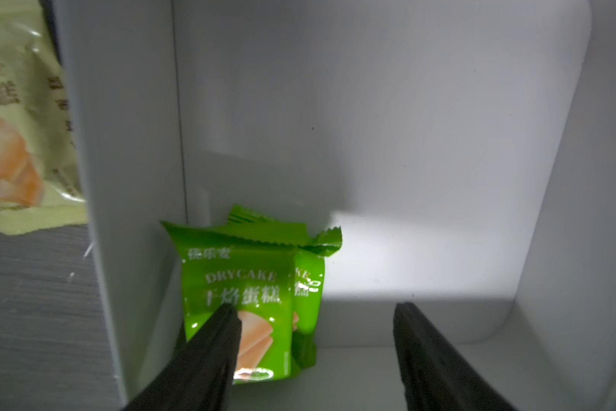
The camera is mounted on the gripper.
### the 3d offset from hand to the green packet at (323, 245) in hand frame
I need it in inches. Just the number. Positive means right and up and forward.
[0.3, 0.6, 0.8]

### Lateral offset, tool tip to the storage box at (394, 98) in inches? Just the number. Use signs: + is right.
1.5

### The storage box: how far above or below the gripper axis, as the wrist camera sees it in inches? Just the number. Use signs: + is up.
2.6

### How much further along its pointing direction must the tool tip go to reach the level of the storage box in inches? Just the number.
2.1

